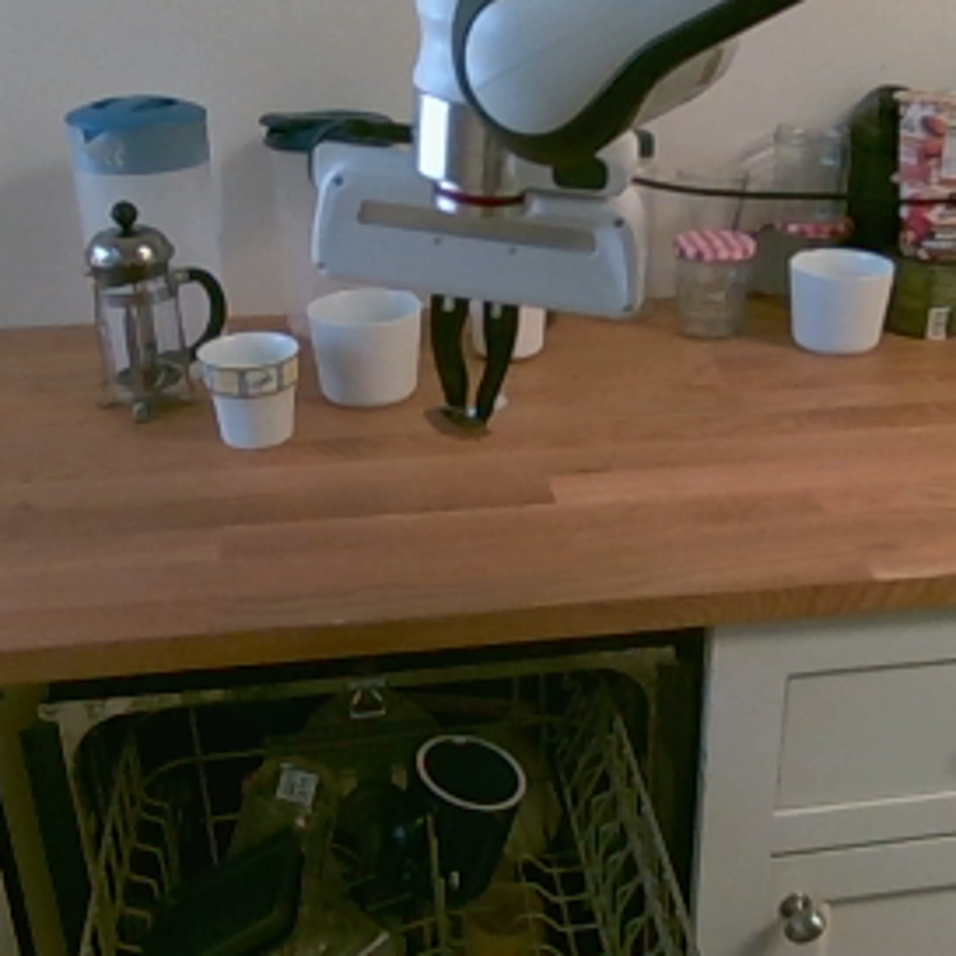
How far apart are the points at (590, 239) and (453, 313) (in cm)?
9.9
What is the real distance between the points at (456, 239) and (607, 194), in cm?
9.8
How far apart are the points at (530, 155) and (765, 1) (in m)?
0.131
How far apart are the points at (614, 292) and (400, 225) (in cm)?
13.1
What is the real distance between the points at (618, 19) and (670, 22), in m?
0.023
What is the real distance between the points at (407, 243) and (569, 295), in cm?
9.9
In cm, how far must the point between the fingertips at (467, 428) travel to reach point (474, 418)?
1.9
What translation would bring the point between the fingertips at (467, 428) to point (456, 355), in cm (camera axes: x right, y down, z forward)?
-0.4, -4.4, -3.8
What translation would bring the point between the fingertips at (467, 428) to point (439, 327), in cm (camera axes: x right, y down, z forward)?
-1.5, -6.1, -4.5
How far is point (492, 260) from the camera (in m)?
0.812
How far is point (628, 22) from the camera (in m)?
0.602
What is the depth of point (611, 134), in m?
0.634
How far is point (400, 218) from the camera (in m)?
0.812
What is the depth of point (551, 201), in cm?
77.7
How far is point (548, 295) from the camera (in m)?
0.817
